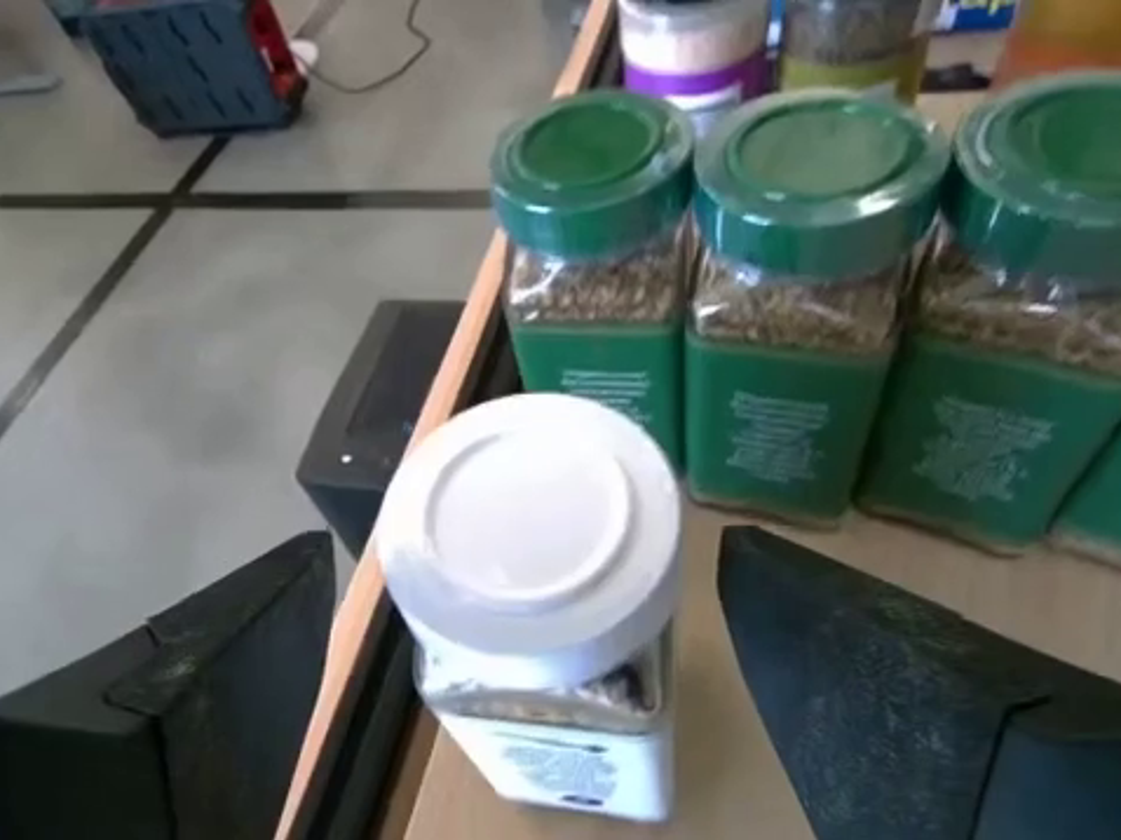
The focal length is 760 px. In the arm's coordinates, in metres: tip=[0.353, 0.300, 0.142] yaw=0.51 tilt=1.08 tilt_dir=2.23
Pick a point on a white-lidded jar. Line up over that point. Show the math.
White-lidded jar: pixel (533, 597)
Going straight down, the gripper lands at: (532, 562)
Error right in the image ≈ 0.000 m
Error up in the image ≈ -0.009 m
Image right, in the arm's axes = (cos(yaw), sin(yaw)) = (cos(0.51), sin(0.51)) = (0.873, 0.488)
Image up, in the arm's axes = (-sin(yaw), cos(yaw)) = (-0.488, 0.873)
Move = error right * image right + error up * image up = 0.000 * (0.873, 0.488) + (-0.009) * (-0.488, 0.873) = (0.004, -0.008) m
New position = tip + move = (0.353, 0.300) + (0.004, -0.008) = (0.357, 0.292) m
Distance to move = sqrt(0.004^2 + (-0.008)^2) = 0.009 m
Already lined up (within 0.02 m)? 0.009 < 0.02, so yes
